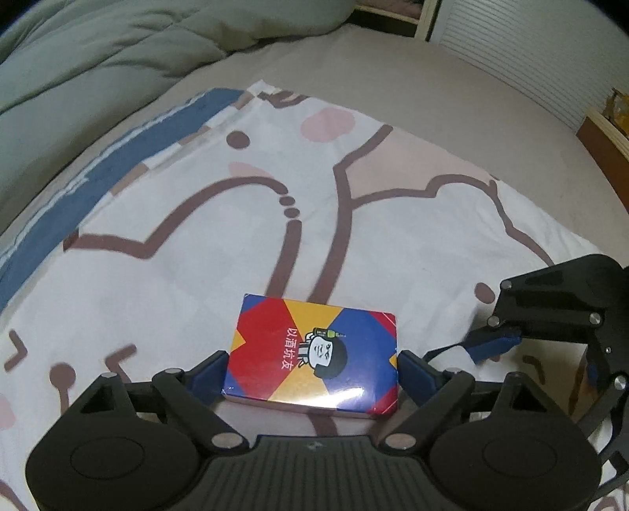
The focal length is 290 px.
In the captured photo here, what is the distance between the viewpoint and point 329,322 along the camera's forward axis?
0.146 meters

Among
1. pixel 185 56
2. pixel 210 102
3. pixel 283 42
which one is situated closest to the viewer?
pixel 210 102

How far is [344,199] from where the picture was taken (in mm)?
228

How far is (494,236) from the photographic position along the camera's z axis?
0.225 m

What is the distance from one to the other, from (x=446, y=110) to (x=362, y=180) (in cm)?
33.1

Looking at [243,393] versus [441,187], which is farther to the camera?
[441,187]

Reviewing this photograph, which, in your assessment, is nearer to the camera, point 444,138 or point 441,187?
point 441,187

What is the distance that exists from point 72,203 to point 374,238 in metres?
0.256

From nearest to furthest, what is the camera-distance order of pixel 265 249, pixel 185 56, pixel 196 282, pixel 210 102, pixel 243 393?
pixel 243 393 → pixel 196 282 → pixel 265 249 → pixel 210 102 → pixel 185 56

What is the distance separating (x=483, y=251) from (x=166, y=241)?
24.2 cm

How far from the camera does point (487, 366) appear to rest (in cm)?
16.8

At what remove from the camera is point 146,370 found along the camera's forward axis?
0.449ft

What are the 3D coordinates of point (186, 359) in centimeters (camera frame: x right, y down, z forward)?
(-7.0, 3.9, 14.6)

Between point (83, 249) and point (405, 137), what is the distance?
305mm

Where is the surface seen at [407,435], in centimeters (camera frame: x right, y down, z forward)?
(2.2, 3.6, 6.2)

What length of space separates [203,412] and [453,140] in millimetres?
428

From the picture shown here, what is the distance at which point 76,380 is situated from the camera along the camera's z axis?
0.386ft

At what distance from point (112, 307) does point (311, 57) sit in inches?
23.04

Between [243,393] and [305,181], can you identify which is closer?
[243,393]

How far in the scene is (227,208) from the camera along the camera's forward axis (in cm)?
20.4

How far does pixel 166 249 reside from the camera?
6.82 inches

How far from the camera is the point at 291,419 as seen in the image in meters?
0.142

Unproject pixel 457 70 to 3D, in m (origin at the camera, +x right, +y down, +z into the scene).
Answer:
(0.418, -0.637, 0.608)
